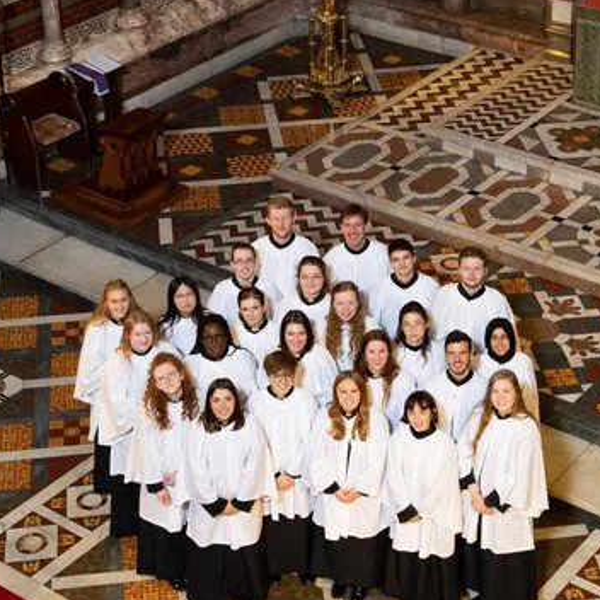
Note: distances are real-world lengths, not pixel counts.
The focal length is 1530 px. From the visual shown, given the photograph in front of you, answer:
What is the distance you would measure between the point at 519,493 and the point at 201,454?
5.67 ft

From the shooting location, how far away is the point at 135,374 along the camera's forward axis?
9.02 m

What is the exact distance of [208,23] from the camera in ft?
50.0

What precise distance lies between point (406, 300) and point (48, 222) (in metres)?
4.45

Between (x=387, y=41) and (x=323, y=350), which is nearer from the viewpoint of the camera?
(x=323, y=350)

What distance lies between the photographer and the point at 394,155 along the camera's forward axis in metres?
13.6

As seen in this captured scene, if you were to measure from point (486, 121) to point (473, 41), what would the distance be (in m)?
1.90

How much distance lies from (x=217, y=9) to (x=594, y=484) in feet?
24.0

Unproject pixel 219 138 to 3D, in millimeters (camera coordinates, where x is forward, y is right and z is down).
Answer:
(14291, -760, -1511)

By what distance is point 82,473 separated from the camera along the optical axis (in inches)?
403

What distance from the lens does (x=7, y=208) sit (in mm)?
13296

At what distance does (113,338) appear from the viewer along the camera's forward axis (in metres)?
9.31

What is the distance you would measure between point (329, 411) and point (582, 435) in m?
2.68

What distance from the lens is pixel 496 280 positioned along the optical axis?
12030 millimetres

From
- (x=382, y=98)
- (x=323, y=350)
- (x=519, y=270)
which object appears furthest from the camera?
(x=382, y=98)

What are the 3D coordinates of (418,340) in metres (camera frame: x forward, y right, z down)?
(8.78, 0.68, 0.23)

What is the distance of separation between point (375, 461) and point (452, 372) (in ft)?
2.19

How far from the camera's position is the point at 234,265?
31.1 feet

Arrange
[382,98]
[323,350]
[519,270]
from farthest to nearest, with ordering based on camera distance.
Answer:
1. [382,98]
2. [519,270]
3. [323,350]

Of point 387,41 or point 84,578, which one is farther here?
point 387,41

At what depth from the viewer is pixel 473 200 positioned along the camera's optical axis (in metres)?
12.9

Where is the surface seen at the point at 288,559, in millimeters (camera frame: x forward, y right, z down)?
(9063, -65, 1525)

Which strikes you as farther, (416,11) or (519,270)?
(416,11)
